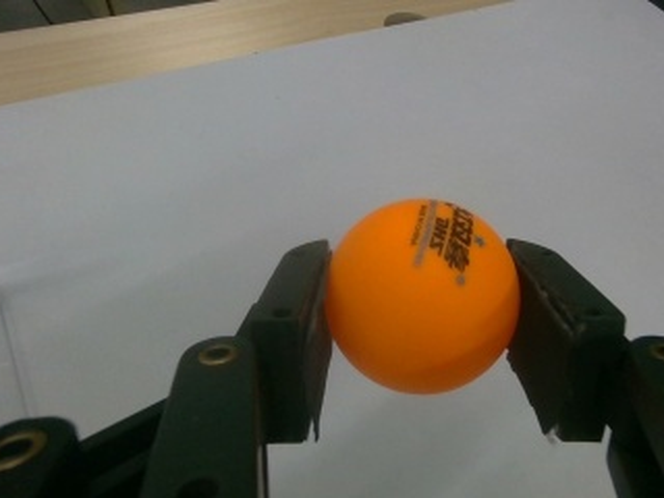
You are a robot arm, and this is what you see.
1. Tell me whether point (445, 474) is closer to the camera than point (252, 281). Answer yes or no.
Yes
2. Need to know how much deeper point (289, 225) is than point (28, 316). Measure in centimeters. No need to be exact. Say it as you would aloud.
Four centimetres
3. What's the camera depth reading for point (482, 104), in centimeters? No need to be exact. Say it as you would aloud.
Thirty centimetres
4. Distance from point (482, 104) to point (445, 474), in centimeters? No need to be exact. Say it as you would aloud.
Twenty-four centimetres
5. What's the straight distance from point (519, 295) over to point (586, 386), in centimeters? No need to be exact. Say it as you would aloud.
Two centimetres
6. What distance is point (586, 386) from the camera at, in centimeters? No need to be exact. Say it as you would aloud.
Six centimetres
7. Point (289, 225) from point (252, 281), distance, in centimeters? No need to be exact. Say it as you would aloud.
Four centimetres
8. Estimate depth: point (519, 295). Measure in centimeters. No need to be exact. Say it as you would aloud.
Eight centimetres
